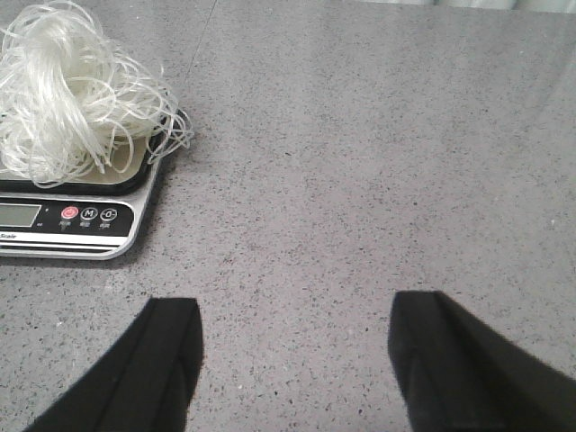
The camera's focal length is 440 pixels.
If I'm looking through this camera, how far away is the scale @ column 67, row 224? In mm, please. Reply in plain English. Depth: 329 mm.
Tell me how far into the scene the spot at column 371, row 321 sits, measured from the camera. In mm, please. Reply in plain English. It's 308 mm away.
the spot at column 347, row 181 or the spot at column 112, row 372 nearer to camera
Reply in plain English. The spot at column 112, row 372, it seems.
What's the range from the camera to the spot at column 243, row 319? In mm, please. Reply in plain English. 305 mm from the camera.
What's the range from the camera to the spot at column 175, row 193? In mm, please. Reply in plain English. I'd say 385 mm.
